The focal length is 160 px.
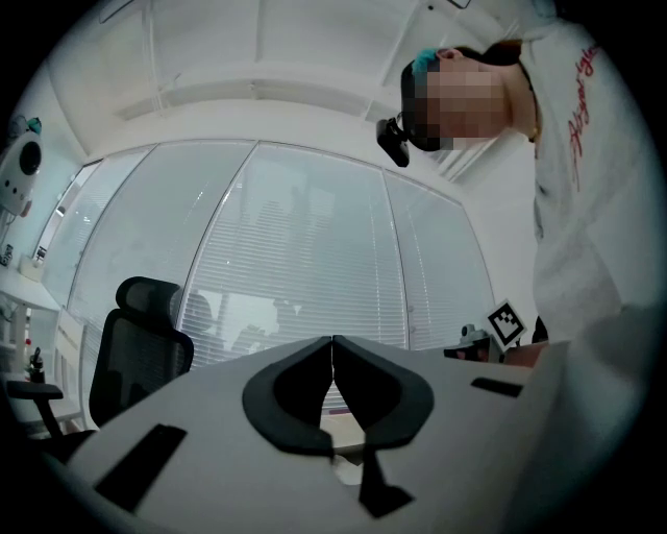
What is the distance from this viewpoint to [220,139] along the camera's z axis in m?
0.953

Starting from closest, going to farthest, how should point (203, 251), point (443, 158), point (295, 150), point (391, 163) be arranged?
1. point (203, 251)
2. point (295, 150)
3. point (391, 163)
4. point (443, 158)

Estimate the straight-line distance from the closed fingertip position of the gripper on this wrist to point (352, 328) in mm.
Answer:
641

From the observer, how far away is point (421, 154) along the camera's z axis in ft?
5.556

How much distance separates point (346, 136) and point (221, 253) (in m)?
1.601

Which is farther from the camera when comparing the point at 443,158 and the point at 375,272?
the point at 443,158

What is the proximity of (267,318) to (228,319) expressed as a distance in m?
0.167

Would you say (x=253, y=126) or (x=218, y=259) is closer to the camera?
(x=218, y=259)

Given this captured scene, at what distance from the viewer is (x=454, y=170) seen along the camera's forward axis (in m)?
1.462

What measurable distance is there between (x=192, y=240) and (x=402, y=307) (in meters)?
1.164

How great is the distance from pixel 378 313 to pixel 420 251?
0.563 metres

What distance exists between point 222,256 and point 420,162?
221.2 centimetres

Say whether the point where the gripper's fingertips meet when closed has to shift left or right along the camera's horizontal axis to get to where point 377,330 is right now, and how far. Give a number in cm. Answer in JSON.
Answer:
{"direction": "right", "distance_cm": 21.5}

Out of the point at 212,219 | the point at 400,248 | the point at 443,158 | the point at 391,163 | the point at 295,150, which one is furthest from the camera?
the point at 443,158

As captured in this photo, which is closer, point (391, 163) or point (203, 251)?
point (203, 251)

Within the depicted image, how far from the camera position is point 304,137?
1.185m

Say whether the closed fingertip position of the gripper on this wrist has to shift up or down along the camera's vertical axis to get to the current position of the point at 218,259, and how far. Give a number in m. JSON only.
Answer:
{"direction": "up", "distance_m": 0.072}

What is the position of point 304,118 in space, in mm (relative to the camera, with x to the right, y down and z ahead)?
(-301, -1593, 1350)

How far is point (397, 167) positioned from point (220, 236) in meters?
1.610

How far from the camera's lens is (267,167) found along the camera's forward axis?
0.940 metres

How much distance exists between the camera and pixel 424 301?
2.814 ft

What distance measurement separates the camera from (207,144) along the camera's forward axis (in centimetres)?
91.0

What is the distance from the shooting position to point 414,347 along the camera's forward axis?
725 millimetres

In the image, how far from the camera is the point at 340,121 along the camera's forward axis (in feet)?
4.895

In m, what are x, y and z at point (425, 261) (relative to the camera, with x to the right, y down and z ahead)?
(0.642, -0.013, 0.986)

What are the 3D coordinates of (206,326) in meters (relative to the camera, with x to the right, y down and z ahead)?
(-0.529, 0.270, 0.533)

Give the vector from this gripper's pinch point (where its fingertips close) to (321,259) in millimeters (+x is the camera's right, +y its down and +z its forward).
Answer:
(-62, -74, 678)
